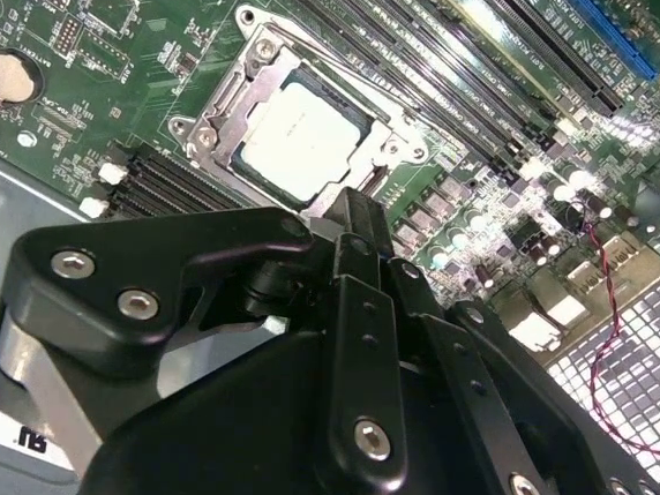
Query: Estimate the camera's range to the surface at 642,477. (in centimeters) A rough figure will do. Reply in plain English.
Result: The camera is separated from the surface at 642,477 by 8 centimeters.
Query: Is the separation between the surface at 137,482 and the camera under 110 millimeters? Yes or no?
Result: yes
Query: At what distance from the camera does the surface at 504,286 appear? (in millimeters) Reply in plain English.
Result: The camera sees the surface at 504,286 at a depth of 255 millimeters.
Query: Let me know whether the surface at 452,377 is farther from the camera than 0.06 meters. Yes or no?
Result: yes
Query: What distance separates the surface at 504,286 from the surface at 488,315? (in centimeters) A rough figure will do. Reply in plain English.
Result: The direct distance between the surface at 504,286 and the surface at 488,315 works out to 14 centimeters.
